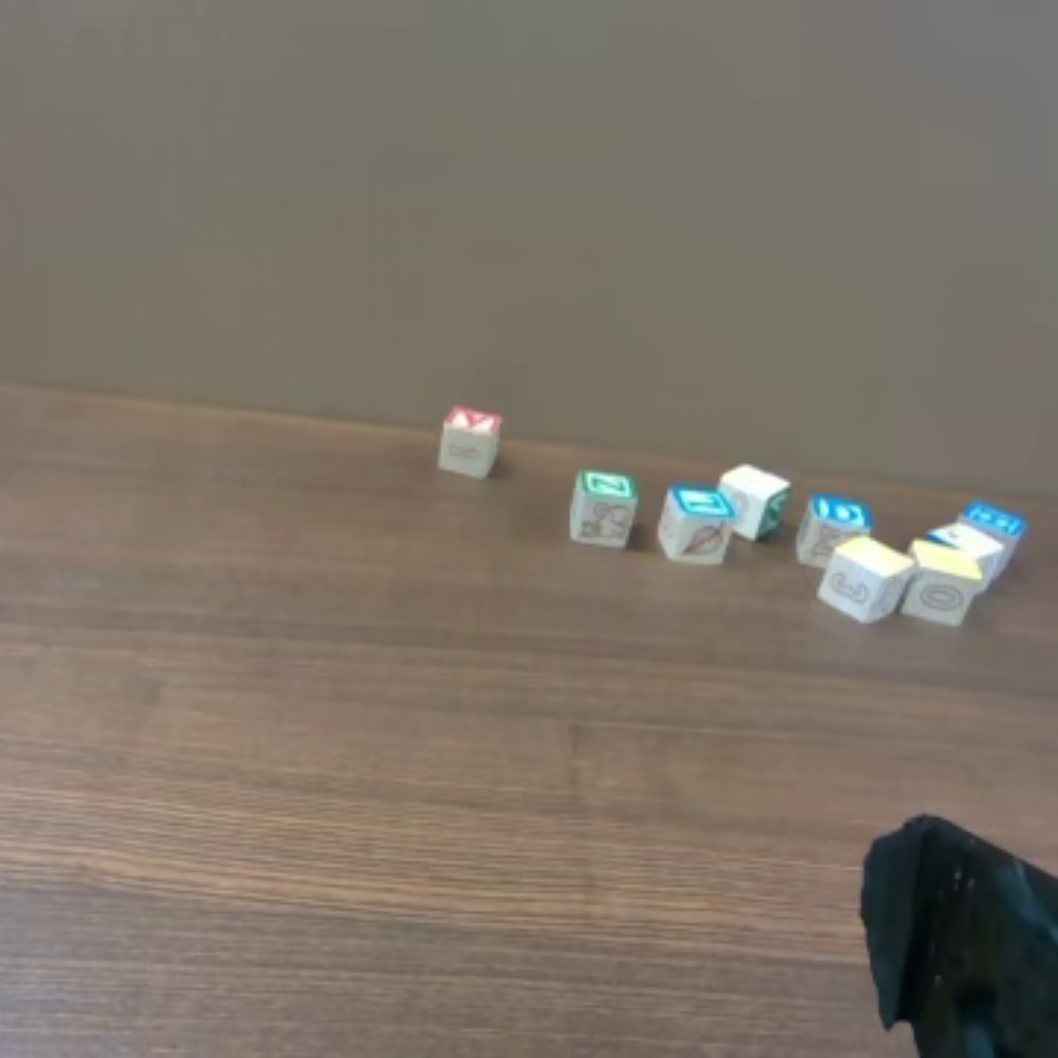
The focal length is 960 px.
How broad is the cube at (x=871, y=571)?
1.5in
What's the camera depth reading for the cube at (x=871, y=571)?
18.6in
